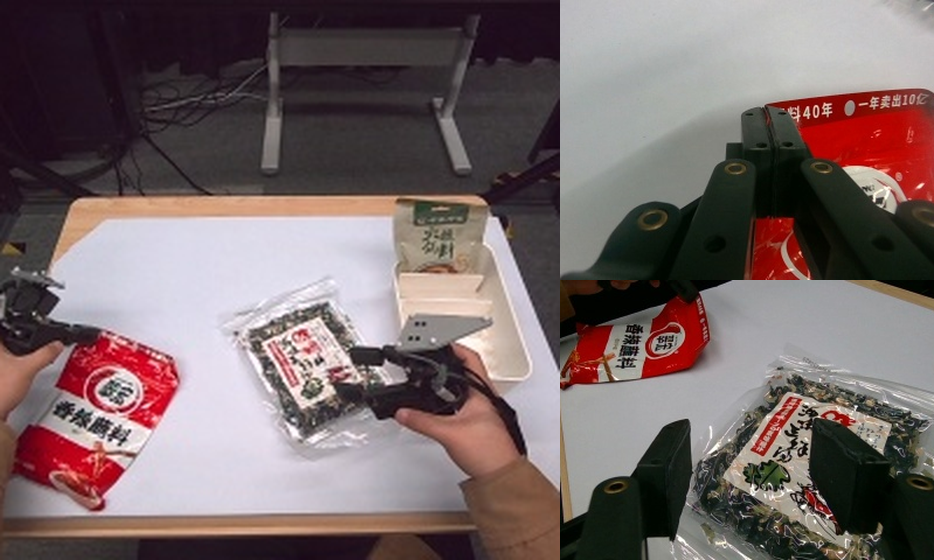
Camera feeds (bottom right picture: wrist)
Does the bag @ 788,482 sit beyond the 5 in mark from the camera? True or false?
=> true
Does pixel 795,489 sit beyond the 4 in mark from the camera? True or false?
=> true
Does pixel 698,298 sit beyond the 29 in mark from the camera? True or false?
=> false
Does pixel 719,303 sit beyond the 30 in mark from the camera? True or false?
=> false
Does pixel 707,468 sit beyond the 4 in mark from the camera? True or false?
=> true
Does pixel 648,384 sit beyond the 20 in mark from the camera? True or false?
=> false
